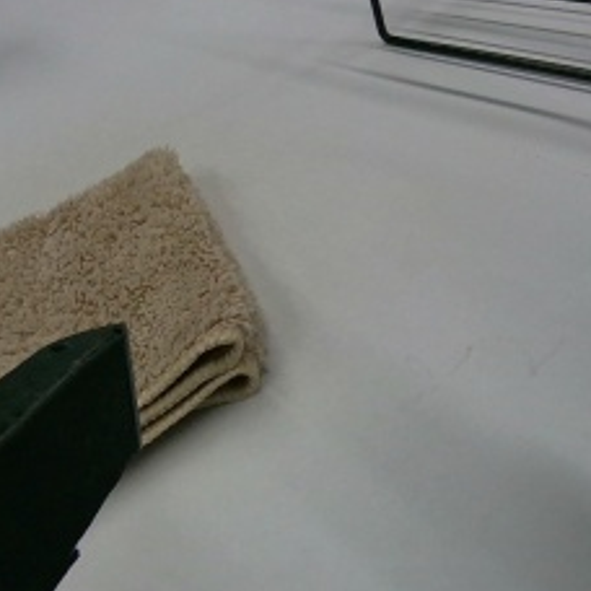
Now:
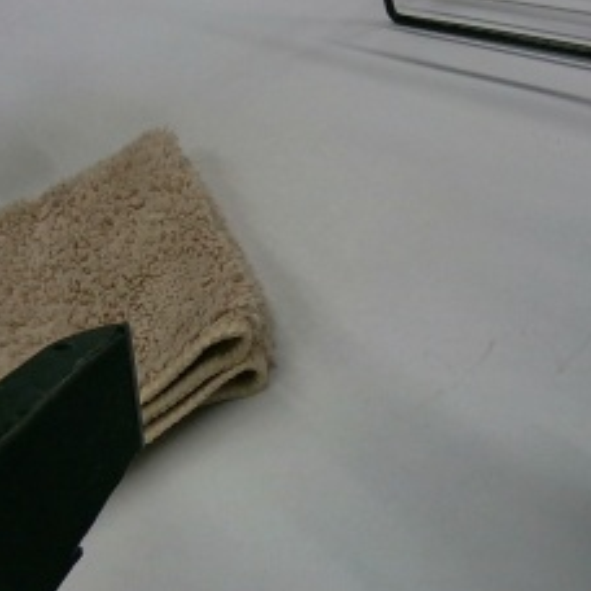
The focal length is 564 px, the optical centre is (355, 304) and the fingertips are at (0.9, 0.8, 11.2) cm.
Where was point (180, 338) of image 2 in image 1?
[177, 346]
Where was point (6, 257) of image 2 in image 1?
[17, 271]
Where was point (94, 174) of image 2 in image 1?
[99, 192]
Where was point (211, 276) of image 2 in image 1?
[207, 287]
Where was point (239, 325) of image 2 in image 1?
[232, 332]
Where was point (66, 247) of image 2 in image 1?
[72, 260]
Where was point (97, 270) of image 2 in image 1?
[101, 283]
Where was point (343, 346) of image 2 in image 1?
[331, 352]
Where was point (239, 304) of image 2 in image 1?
[232, 313]
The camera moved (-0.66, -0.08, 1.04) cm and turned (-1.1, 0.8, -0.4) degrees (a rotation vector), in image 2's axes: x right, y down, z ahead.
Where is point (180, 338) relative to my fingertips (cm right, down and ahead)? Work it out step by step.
In image 1: (177, 346)
Lens distortion: small
Corrected for the turn = (177, 346) rotated by (1.1, -0.8, 0.4) degrees = (168, 334)
Shift in x = 168 - 180 = -12 px
Pixels from centre = 168 - 355 = -187 px
Depth = (focal length × move right - pixels from centre × move ahead) / shift = (564 × (-0.66) - (-187) × 1.04) / (-12) = (-372.24 - (-194.48)) / (-12) = -177.76 / (-12) = 14.8 cm
Right of the camera = (x - centre x) × depth / focal length = (180 - 355) × 14.8 / 564 = -4.6 cm
Down from the camera = (y - centre y) × depth / focal length = (338 - 304) × 14.8 / 564 = 0.9 cm
From the fingertips = (right, down, depth) - fingertips = (-4.6, 0.9, 14.8) - (0.9, 0.8, 11.2) = (-5.5, 0.1, 3.6) cm
If I closed now, would that point be between the fingertips? no
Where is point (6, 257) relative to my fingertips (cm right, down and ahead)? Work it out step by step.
In image 1: (17, 271)
Lens distortion: small
Corrected for the turn = (17, 271) rotated by (1.1, -0.8, 0.4) degrees = (6, 257)
Shift in x = 6 - 6 = 0 px, too small to triangulate
Depth ≈ 20.2 cm
Right of the camera = (x - centre x) × depth / focal length = (6 - 355) × 20.2 / 564 = -12.5 cm
Down from the camera = (y - centre y) × depth / focal length = (257 - 304) × 20.2 / 564 = -1.7 cm
From the fingertips = (right, down, depth) - fingertips = (-12.5, -1.7, 20.2) - (0.9, 0.8, 11.2) = (-13.4, -2.5, 9.0) cm
If I closed now, would that point be between the fingertips? no
